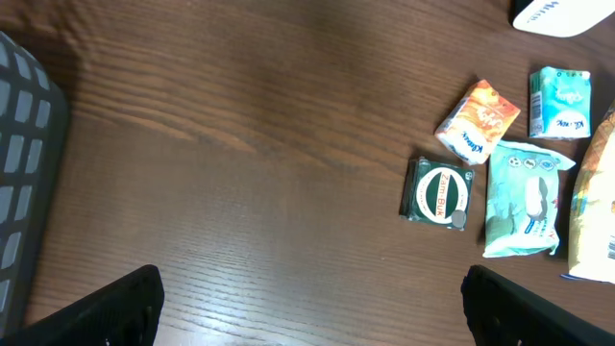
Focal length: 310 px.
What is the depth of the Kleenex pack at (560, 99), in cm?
33.2
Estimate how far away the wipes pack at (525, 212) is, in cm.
32.7
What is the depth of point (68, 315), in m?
0.063
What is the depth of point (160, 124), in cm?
30.5
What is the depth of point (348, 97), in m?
0.330
